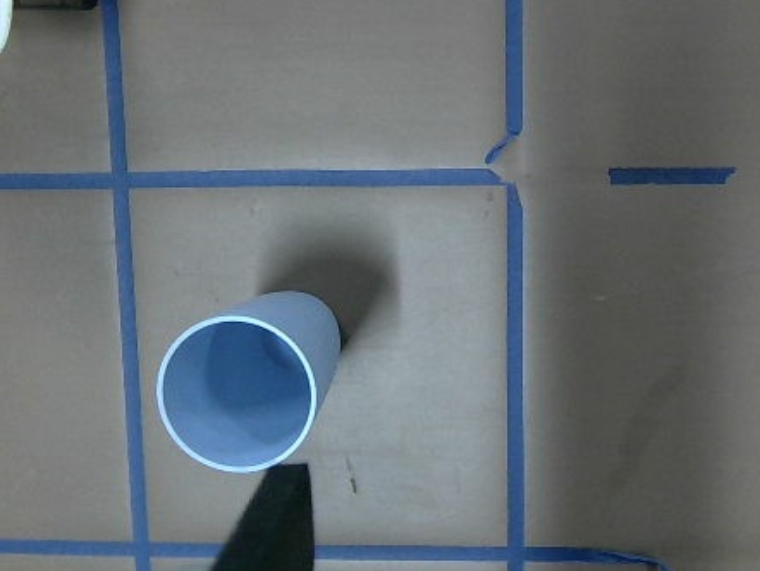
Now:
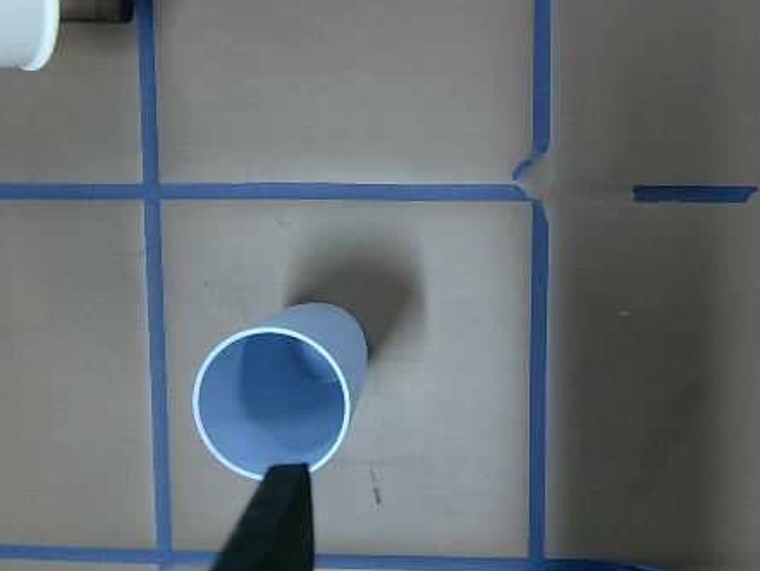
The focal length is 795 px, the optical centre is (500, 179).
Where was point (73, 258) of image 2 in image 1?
[42, 249]
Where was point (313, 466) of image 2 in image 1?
[280, 456]
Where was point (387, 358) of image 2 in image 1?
[362, 346]
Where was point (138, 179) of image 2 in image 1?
[106, 168]
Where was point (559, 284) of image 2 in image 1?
[535, 269]
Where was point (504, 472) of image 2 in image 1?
[482, 460]
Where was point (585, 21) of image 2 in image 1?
[557, 1]
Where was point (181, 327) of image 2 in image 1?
[152, 318]
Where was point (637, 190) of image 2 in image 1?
[612, 172]
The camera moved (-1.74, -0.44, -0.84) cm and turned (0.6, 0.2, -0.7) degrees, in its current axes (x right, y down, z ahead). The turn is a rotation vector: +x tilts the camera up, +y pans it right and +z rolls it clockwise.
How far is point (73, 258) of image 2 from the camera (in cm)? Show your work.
Same point in image 1: (42, 249)
Lens distortion: small
With the camera's turn undone = (42, 249) rotated by (-0.6, -0.2, 0.7) degrees = (37, 252)
Shift in x = 37 − 73 = -36 px
Pixels from centre = 37 − 500 = -463 px
Depth = (focal length × move right − pixels from centre × move ahead) ÷ shift = (795 × (-1.74) − (-463) × (-0.84)) ÷ (-36) = (-1383.3 − 388.92) ÷ (-36) = -1772.22 ÷ (-36) = 49.2 cm
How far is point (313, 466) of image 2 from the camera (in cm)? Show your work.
Same point in image 1: (280, 456)
Lens distortion: small
With the camera's turn undone = (280, 456) rotated by (-0.6, -0.2, 0.7) degrees = (273, 463)
Shift in x = 273 − 313 = -40 px
Pixels from centre = 273 − 500 = -227 px
Depth = (focal length × move right − pixels from centre × move ahead) ÷ shift = (795 × (-1.74) − (-227) × (-0.84)) ÷ (-40) = (-1383.3 − 190.68) ÷ (-40) = -1573.98 ÷ (-40) = 39.3 cm
